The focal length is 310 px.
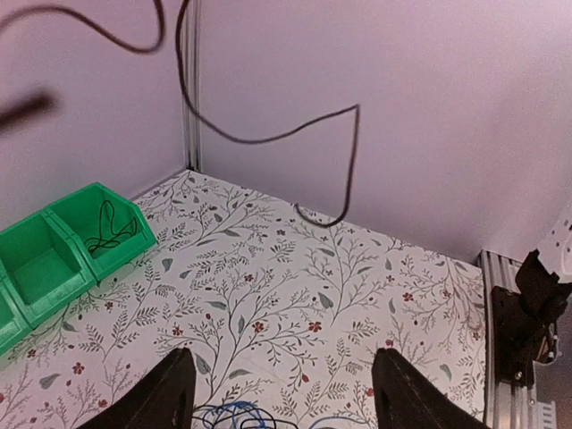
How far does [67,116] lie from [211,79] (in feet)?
1.117

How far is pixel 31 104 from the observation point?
0.352 m

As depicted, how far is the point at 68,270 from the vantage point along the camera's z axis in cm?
40.6

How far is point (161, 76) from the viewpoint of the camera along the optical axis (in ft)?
1.948

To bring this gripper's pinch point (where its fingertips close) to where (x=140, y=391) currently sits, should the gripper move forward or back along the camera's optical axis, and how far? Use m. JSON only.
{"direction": "back", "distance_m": 0.030}

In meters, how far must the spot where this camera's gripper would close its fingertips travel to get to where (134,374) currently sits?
0.302

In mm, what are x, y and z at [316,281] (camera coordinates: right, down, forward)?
(52, 109, 458)

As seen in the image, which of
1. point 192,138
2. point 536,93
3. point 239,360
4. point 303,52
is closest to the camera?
point 239,360

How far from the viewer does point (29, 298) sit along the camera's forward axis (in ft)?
1.121

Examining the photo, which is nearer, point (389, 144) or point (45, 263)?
point (45, 263)

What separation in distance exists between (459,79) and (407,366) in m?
0.522

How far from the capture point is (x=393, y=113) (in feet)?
1.703

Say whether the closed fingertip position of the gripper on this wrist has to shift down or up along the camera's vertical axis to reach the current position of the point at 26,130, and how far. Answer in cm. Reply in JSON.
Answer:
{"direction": "up", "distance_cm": 18.0}

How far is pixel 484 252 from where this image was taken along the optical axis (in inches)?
21.39

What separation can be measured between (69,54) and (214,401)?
0.561 meters

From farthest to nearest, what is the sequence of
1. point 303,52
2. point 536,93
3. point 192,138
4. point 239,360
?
point 192,138, point 303,52, point 536,93, point 239,360

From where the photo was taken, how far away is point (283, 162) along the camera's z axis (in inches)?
26.50

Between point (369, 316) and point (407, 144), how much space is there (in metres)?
0.325

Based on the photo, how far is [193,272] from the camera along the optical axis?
44.9 cm

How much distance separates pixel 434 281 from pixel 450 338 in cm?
11.7

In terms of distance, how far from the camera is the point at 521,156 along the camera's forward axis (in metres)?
0.437

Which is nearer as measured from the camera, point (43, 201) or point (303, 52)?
point (43, 201)

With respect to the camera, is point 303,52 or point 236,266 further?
point 303,52

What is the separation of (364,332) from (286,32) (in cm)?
54.5

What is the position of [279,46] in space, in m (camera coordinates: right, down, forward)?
(-0.008, -0.327, 0.551)

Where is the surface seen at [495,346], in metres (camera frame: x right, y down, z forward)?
(0.318, 0.203, 0.348)

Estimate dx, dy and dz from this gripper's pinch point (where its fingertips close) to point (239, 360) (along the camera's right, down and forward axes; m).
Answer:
(-0.053, 0.128, 0.239)
